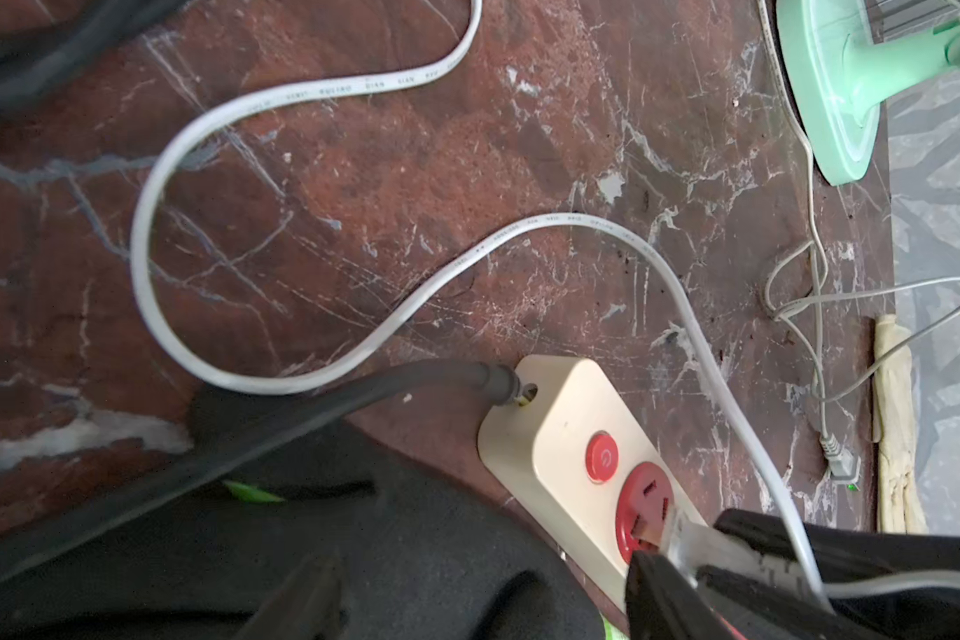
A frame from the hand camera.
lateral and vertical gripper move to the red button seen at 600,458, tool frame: Right 4 cm, down 3 cm.
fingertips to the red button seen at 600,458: 8 cm.
